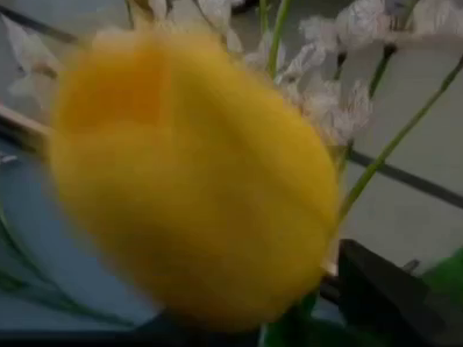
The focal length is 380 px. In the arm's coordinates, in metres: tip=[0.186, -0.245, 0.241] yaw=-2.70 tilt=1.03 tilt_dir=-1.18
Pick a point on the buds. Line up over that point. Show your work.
Buds: pixel (196, 177)
Where the gripper would land: (304, 253)
Error right in the picture ≈ -0.026 m
Error up in the picture ≈ -0.013 m (measured in the arm's xy plane; from this camera angle, the point appears above the landing spot)
Picture right, in the arm's axes = (cos(yaw), sin(yaw)) = (cos(-2.70), sin(-2.70)) = (-0.904, -0.427)
Picture up, in the arm's axes = (-sin(yaw), cos(yaw)) = (0.427, -0.904)
Move = error right · picture right + error up · picture up = -0.026 · (-0.904, -0.427) + (-0.013) · (0.427, -0.904) = (0.018, 0.023) m
New position = tip + move = (0.186, -0.245) + (0.018, 0.023) = (0.204, -0.222) m
Distance to move = √(0.018² + 0.023²) = 0.029 m
Lined up before moving (within 0.02 m)? 0.029 ≥ 0.02, so no
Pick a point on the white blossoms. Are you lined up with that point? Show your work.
White blossoms: pixel (358, 30)
Where the gripper would land: (304, 253)
Error right in the picture ≈ 0.016 m
Error up in the picture ≈ 0.062 m
Picture right, in the arm's axes = (cos(yaw), sin(yaw)) = (cos(-2.70), sin(-2.70)) = (-0.904, -0.427)
Picture up, in the arm's axes = (-sin(yaw), cos(yaw)) = (0.427, -0.904)
Move = error right · picture right + error up · picture up = 0.016 · (-0.904, -0.427) + 0.062 · (0.427, -0.904) = (0.012, -0.063) m
New position = tip + move = (0.186, -0.245) + (0.012, -0.063) = (0.198, -0.308) m
Distance to move = √(0.012² + (-0.063)²) = 0.064 m
Lined up (within 0.02 m)? 0.064 ≥ 0.02, so no
